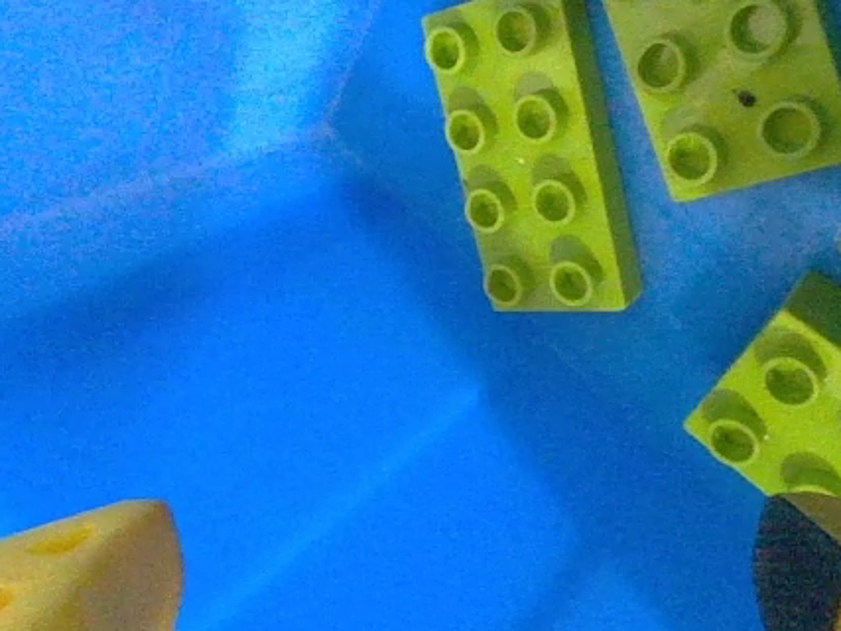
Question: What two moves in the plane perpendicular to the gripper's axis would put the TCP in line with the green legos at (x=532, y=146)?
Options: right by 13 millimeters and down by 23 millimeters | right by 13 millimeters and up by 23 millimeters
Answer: right by 13 millimeters and up by 23 millimeters

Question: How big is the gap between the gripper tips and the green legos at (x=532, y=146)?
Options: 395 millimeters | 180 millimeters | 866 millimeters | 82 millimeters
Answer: 82 millimeters

